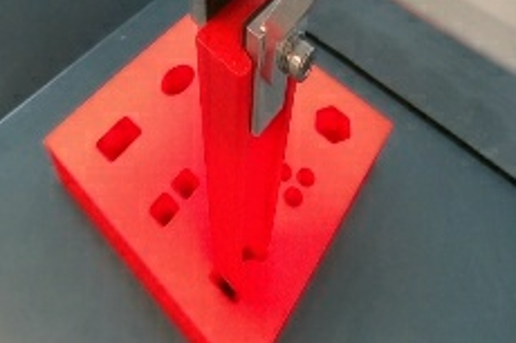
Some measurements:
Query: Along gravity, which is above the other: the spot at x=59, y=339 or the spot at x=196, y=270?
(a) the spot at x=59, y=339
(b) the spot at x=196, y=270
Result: (b) the spot at x=196, y=270
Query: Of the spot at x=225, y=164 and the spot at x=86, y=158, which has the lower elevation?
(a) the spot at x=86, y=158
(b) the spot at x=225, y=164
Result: (a) the spot at x=86, y=158
